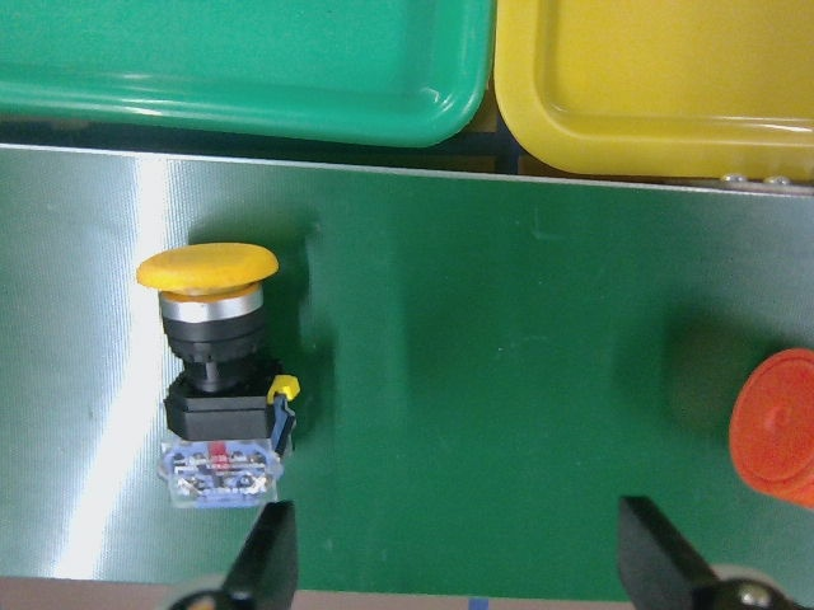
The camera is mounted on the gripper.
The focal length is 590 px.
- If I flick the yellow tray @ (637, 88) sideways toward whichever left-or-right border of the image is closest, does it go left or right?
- right
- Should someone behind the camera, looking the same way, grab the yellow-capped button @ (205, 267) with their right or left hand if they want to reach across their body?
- right
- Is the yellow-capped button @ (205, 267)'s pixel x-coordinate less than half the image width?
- yes
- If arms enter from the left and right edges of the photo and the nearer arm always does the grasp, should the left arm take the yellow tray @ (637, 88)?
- no
